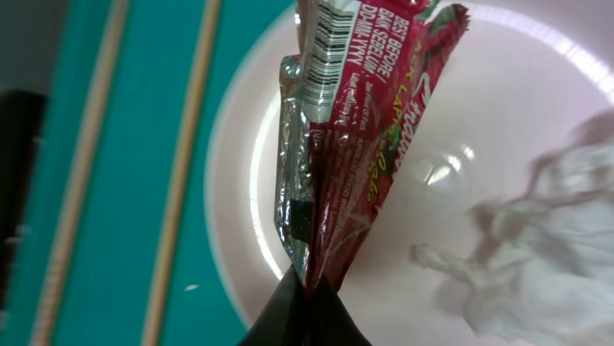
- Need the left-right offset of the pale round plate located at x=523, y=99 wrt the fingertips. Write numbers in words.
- Right: nine centimetres.
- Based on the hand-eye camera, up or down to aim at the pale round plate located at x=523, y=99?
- Up.
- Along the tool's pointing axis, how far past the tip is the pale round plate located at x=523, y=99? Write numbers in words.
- Five centimetres.
